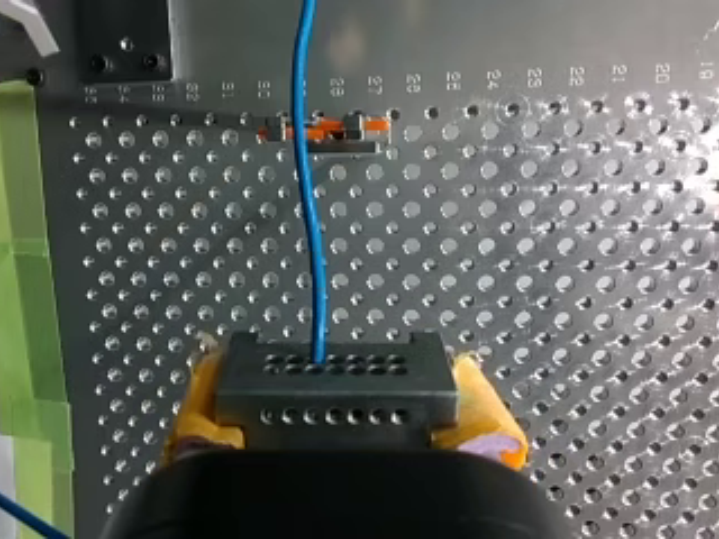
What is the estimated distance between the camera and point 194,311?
392 mm

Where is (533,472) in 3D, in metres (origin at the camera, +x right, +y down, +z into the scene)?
(0.098, 0.115, 0.387)

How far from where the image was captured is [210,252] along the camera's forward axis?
1.261 feet

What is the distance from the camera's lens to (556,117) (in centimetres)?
35.1

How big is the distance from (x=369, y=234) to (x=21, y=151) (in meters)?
0.209

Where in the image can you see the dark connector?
(335, 414)

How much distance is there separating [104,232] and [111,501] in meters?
0.174

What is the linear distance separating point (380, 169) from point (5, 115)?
0.219m

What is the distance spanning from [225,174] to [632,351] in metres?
0.240

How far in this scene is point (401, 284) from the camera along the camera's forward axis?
37.5 cm

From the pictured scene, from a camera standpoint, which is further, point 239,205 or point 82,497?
point 82,497

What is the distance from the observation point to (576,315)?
1.205ft

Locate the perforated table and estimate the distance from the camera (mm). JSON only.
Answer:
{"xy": [576, 281], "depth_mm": 364}

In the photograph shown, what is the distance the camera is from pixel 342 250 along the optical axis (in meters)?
0.378

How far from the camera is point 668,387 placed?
369 mm

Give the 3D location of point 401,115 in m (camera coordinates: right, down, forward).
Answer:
(0.022, -0.081, 0.359)

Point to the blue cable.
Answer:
(308, 203)

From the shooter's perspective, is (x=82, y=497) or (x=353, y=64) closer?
(x=353, y=64)

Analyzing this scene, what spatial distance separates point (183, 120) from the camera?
37.3 centimetres

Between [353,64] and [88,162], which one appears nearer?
[353,64]
